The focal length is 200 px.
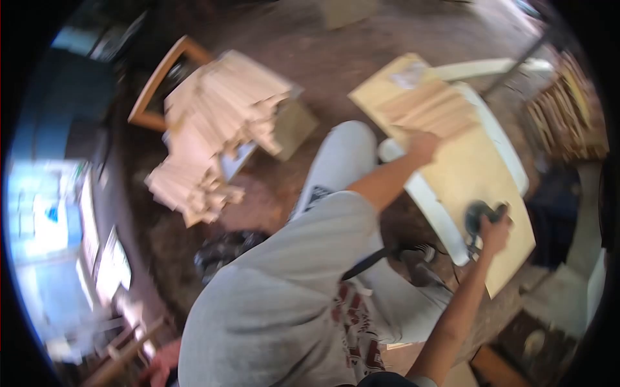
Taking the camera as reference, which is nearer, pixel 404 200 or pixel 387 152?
pixel 387 152

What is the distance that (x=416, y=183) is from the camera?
0.55m

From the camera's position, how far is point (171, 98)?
0.71 meters

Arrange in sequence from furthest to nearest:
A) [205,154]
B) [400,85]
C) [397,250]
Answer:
[397,250], [205,154], [400,85]

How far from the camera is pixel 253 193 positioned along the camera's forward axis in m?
1.15

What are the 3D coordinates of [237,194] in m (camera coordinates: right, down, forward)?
(-0.234, -0.026, 0.593)

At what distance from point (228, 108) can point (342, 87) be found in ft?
2.71

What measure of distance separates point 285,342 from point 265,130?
22.73 inches

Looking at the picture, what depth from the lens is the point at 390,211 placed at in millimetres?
911

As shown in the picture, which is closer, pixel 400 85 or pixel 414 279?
pixel 400 85

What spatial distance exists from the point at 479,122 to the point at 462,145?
0.16 metres

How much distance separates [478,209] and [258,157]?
111.5 centimetres

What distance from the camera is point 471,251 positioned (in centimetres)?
47.9

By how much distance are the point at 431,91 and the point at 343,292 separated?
0.65 m

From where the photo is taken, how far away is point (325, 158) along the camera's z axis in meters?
0.48

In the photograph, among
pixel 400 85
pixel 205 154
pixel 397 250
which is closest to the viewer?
pixel 400 85

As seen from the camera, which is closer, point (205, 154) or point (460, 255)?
point (460, 255)

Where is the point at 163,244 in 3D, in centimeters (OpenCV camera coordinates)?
(-82.1, 22.9, 84.9)

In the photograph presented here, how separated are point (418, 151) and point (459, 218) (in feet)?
0.90

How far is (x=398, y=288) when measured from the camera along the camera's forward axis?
0.44m

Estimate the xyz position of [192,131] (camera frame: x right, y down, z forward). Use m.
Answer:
(-0.471, -0.281, 0.638)

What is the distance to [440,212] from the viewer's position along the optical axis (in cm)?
53.0

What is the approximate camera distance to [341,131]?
48.0 cm
